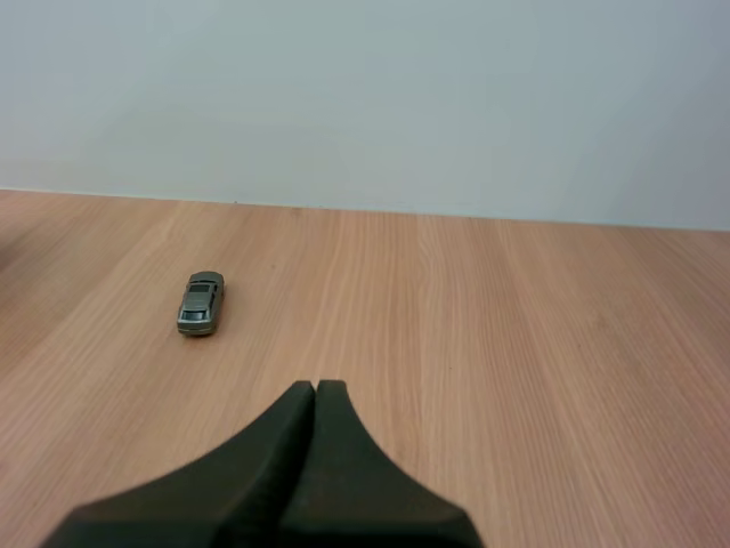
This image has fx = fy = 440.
Find the distance between the pot seen at (200, 303) and the camera. Measure in centimetres.

Around 31.7 centimeters

Find the distance between the spot at (447, 262) and the camera. Measure in centimetres.

Around 41.3 centimeters

Find the distance between the spot at (92, 282) and the camera. Measure in centimetres.

Around 36.7 centimeters

Find the distance between the spot at (55, 320) and the camera. Measure in centimetres.

Around 32.8 centimeters

Find the distance between the spot at (569, 355) and the camera. Measure in centimetres.

Around 31.6 centimeters

Find the distance between the spot at (643, 233) and the camera. Measure in centimetres.

Around 47.0 centimeters

The spot at (673, 148) is how far from the camera, in centimetres?

Around 43.3 centimeters

the depth at the spot at (483, 243), in centimetres?

Around 44.3 centimeters

